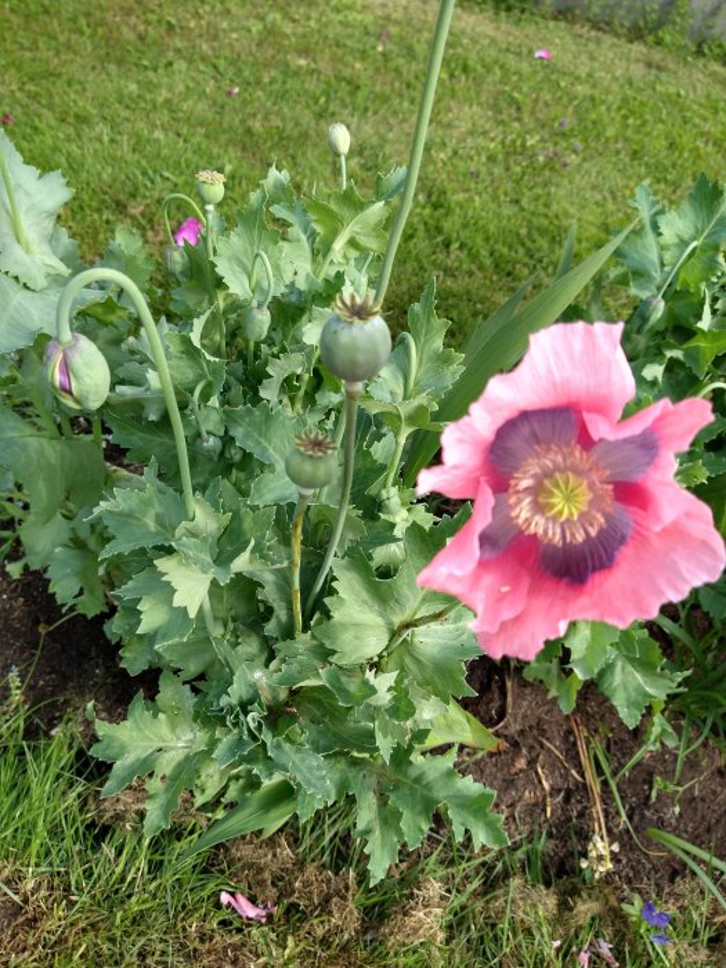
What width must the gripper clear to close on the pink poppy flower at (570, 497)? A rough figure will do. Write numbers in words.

ten centimetres

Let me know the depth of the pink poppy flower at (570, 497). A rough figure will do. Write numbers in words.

fifty-one centimetres

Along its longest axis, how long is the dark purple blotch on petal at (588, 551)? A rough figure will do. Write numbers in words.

three centimetres

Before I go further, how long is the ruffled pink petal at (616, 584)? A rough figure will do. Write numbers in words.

nine centimetres

